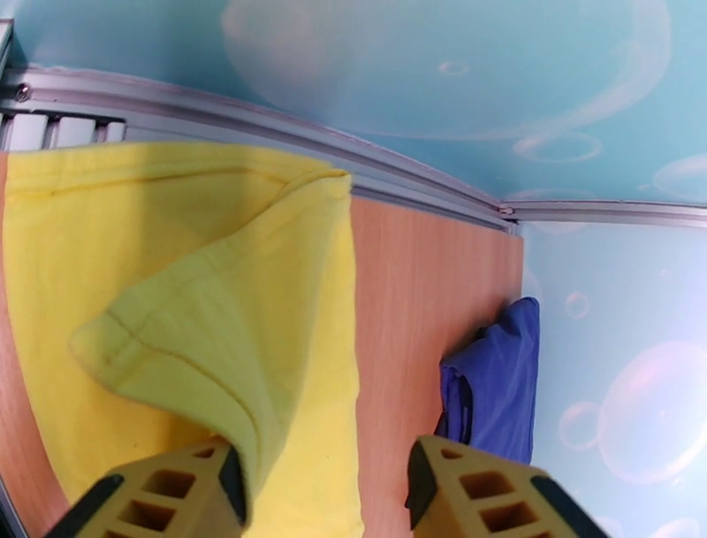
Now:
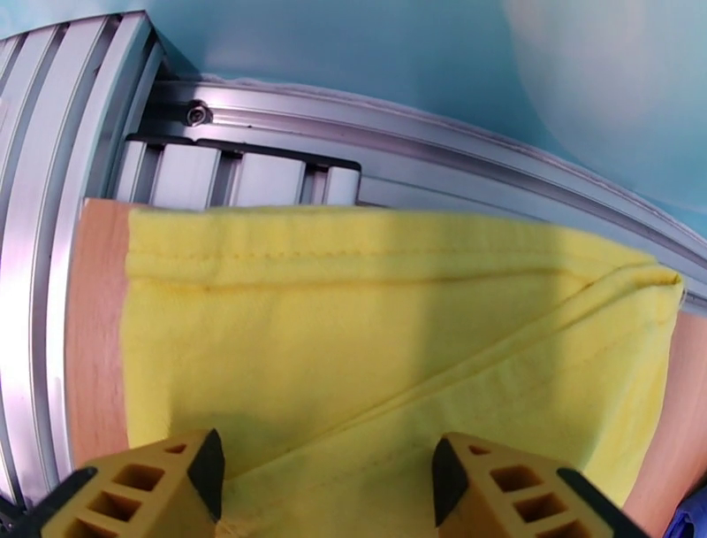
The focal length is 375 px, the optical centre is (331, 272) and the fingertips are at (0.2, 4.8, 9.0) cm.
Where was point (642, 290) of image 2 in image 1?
[320, 180]
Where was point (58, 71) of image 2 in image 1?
out of view
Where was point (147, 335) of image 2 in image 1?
[19, 227]
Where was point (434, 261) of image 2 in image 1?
[169, 167]
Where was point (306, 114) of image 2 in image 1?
[92, 90]
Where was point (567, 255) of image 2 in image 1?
[256, 160]
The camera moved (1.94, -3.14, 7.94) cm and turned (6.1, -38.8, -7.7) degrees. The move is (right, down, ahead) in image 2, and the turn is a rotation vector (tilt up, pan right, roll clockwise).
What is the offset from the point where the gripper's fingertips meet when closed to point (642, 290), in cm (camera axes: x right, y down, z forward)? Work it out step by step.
In image 1: (320, 180)
Lens distortion: too large to triangulate
Depth by eye ≈ 10.6 cm
Right of the camera ≈ 12.4 cm
Down from the camera ≈ 0.7 cm
Offset = (right, down, depth) − fingertips = (12.4, 0.7, 10.6) − (0.2, 4.8, 9.0) = (12.2, -4.1, 1.6) cm
Would closing now pinch that exact spot? no
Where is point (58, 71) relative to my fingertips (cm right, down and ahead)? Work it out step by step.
In image 1: out of view, so can't triangulate
Depth by eye ≈ 9.5 cm
Right of the camera ≈ -10.6 cm
Down from the camera ≈ -7.8 cm
Offset = (right, down, depth) − fingertips = (-10.6, -7.8, 9.5) − (0.2, 4.8, 9.0) = (-10.8, -12.6, 0.5) cm
Would closing now pinch that exact spot? no
